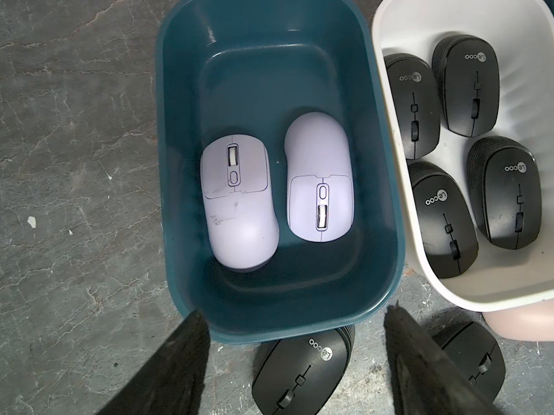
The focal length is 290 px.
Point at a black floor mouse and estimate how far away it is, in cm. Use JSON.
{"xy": [305, 363], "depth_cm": 21.9}
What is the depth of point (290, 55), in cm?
28.3
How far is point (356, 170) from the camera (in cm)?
26.1
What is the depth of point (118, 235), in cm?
25.2
